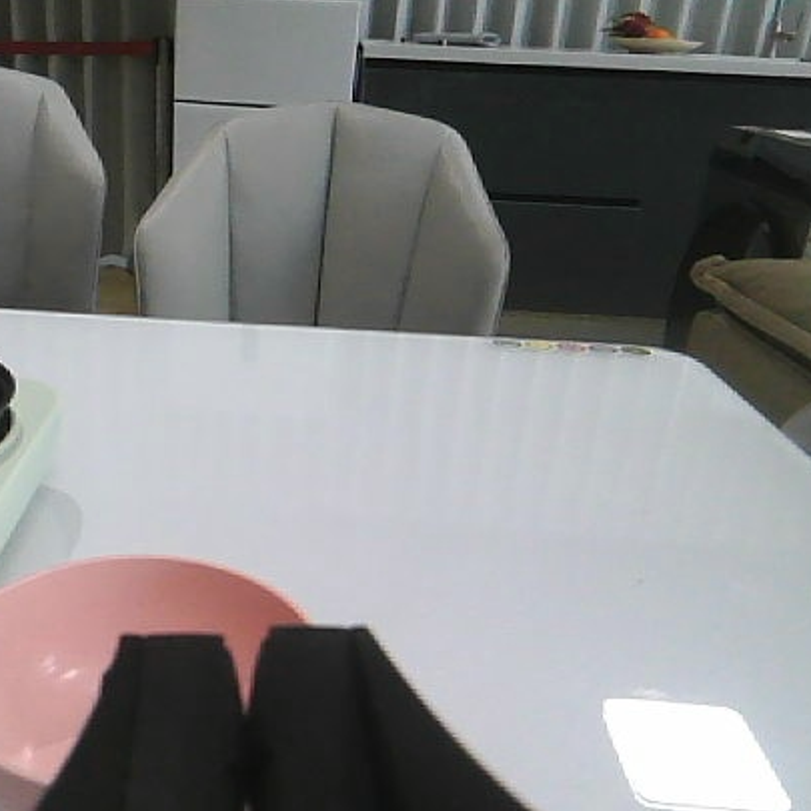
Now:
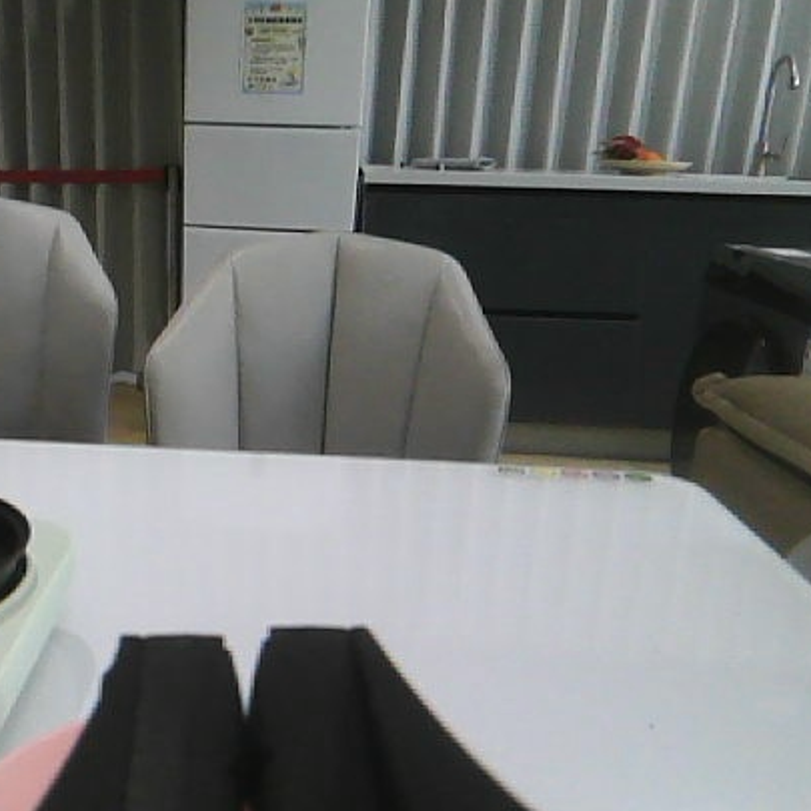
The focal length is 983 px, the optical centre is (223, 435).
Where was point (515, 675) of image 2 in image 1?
[504, 536]
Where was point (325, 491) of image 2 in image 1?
[317, 361]
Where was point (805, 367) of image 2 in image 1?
[807, 251]
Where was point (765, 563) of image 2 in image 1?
[759, 434]
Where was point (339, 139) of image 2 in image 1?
[338, 9]
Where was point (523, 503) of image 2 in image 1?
[517, 374]
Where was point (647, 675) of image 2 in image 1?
[636, 537]
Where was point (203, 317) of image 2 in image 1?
[194, 188]
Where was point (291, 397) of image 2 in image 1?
[283, 274]
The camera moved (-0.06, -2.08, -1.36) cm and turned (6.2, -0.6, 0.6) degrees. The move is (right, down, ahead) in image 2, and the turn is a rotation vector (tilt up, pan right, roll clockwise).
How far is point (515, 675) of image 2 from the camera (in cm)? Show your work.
Match in image 1: (504, 536)
Lens distortion: small
Corrected for the turn = (504, 536) rotated by (-6.2, 0.6, -0.6) degrees = (522, 643)
Parallax in y = 643 − 675 = -32 px
Pixels from centre = 643 − 435 = 208 px
Depth = (focal length × move down − pixels from centre × move ahead) ÷ parallax = (983 × (-2.08) − 208 × (-1.36)) ÷ (-32) = (-2044.64 − (-282.88)) ÷ (-32) = -1761.76 ÷ (-32) = 55.1 cm
